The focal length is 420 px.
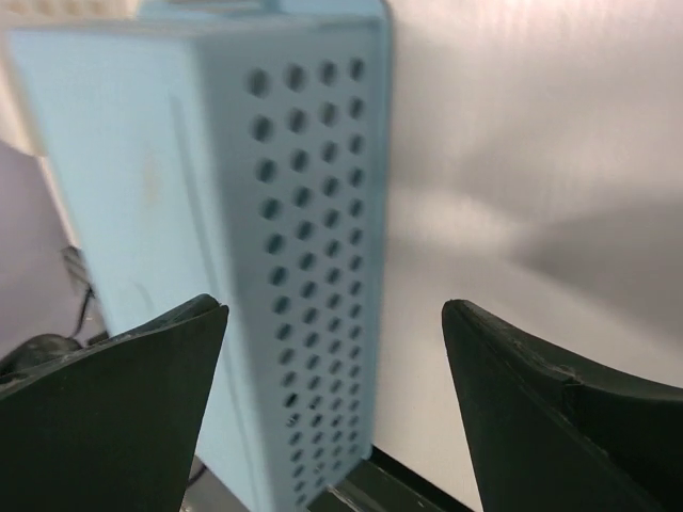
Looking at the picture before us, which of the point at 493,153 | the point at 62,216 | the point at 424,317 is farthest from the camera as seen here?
the point at 62,216

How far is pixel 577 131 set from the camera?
0.438 feet

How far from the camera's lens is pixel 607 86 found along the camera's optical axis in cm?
12.4

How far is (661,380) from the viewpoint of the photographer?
0.478 feet

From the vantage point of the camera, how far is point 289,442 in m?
0.21

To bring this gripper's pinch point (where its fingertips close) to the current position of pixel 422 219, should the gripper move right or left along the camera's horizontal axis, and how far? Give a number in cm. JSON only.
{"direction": "right", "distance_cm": 4.0}

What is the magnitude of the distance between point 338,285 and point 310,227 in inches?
1.52

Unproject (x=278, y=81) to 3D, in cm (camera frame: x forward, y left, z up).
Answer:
(13.7, 2.0, 5.6)

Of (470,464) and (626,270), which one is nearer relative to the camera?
(626,270)

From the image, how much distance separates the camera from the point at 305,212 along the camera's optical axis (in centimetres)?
16.6

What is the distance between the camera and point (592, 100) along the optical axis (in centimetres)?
12.8

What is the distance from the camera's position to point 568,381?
0.07 meters

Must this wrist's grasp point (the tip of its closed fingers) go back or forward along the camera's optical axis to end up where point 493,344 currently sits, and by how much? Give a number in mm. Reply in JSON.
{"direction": "back", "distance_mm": 45}

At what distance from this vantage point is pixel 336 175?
0.558 ft

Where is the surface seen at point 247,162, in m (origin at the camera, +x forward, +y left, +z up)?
(0.141, 0.031, 0.030)

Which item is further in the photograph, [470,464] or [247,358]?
[470,464]

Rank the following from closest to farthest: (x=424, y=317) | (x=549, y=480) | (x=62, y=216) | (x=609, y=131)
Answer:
(x=549, y=480), (x=609, y=131), (x=424, y=317), (x=62, y=216)

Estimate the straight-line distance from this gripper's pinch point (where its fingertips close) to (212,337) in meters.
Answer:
0.04

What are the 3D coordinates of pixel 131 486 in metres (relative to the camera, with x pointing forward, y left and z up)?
(0.083, 0.041, -0.047)

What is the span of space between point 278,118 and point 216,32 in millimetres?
32

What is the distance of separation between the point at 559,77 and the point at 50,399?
6.03 inches

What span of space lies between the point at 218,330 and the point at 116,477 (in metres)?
0.07

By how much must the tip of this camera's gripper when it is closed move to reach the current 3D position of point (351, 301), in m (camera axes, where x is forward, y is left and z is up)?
(0.058, -0.009, -0.005)

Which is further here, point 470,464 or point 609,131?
point 470,464

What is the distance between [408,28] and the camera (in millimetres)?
157

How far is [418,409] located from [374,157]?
146mm

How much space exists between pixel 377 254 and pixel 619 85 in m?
0.12
